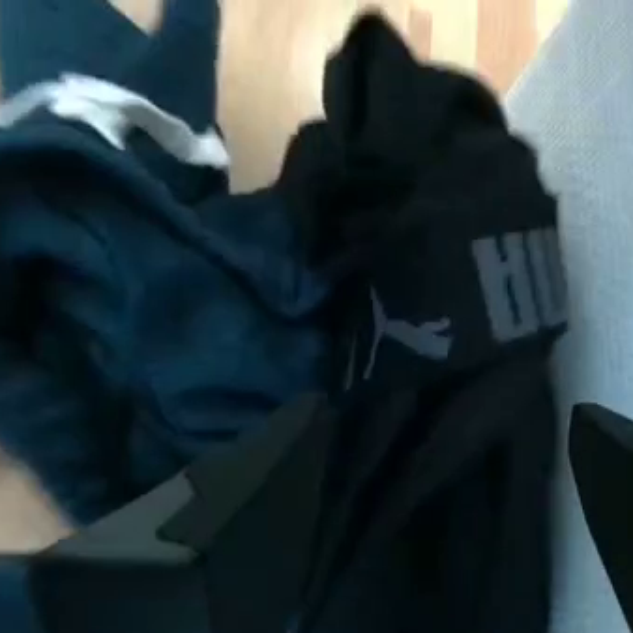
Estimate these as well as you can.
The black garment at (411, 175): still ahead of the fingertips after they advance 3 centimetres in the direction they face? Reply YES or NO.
YES

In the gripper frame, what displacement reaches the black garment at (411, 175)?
left 0.5 centimetres, then up 4.1 centimetres, then forward 5.5 centimetres

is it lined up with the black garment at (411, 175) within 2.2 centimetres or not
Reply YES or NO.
NO

